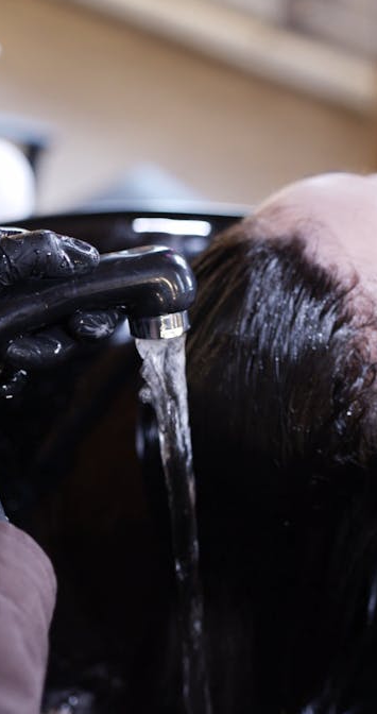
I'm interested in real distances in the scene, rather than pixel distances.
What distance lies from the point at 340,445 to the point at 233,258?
0.14 metres

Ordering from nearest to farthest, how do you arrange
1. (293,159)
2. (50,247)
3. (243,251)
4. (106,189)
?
(50,247), (243,251), (106,189), (293,159)

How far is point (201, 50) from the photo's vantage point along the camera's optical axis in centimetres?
342

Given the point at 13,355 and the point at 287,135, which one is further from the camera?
the point at 287,135

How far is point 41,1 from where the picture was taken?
13.0ft

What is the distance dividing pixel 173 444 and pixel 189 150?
2204 mm

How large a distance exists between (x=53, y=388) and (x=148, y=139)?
83.6 inches

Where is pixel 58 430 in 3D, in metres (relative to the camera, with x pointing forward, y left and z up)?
(0.89, 0.10, -0.06)

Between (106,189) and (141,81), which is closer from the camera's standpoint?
(106,189)

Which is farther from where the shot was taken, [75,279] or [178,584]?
[178,584]

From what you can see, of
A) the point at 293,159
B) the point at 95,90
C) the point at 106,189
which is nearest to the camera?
the point at 106,189

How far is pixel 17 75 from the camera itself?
333cm

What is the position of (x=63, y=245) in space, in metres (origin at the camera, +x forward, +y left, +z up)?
(0.56, 0.06, 0.06)

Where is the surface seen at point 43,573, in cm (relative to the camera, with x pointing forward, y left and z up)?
(52, 7, -10)

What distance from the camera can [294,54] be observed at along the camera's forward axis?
10.3ft

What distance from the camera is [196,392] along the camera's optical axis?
2.39 ft

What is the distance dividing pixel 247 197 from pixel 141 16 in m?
1.30

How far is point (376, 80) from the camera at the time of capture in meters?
2.90

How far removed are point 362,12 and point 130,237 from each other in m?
2.18

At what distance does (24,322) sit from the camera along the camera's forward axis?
1.87ft

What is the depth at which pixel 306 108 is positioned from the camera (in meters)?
3.01

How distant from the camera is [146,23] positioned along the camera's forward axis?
11.9 ft

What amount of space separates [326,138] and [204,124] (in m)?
0.34
